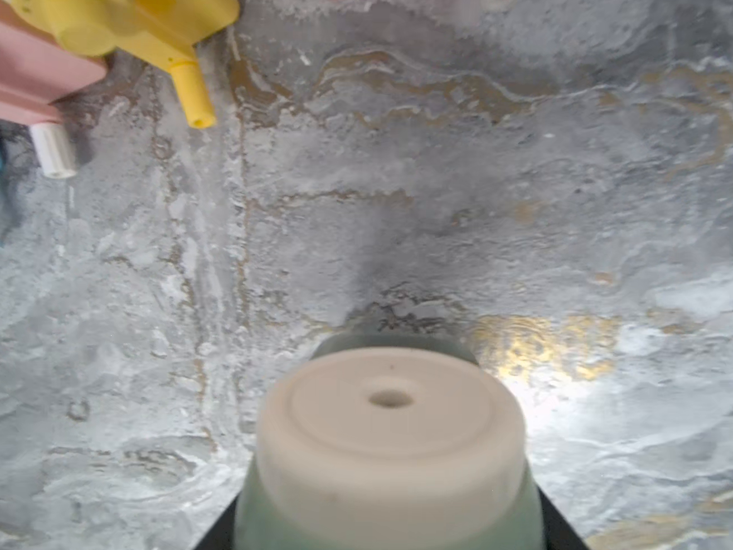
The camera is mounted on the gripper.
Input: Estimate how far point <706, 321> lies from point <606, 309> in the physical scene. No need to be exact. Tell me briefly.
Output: Straight-line distance, point <606, 309> to point <706, 321>: 4 cm.
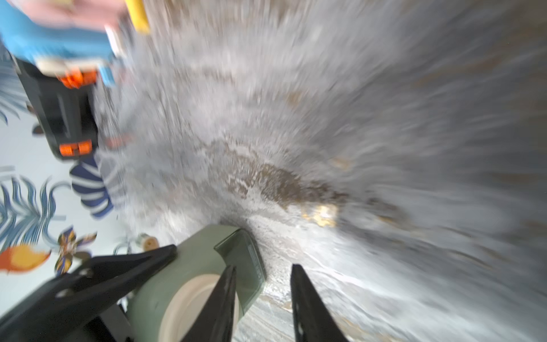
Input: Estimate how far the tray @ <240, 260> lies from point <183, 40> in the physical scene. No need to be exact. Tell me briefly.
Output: Straight-line distance, point <183, 40> to the tray @ <240, 260>: 17 cm.
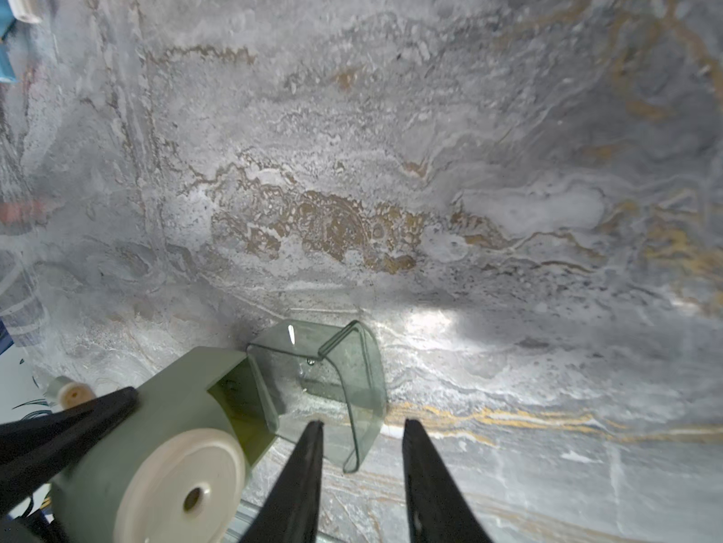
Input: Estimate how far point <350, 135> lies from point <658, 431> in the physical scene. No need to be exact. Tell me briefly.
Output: Straight-line distance, point <658, 431> to point <350, 135>: 14 cm.
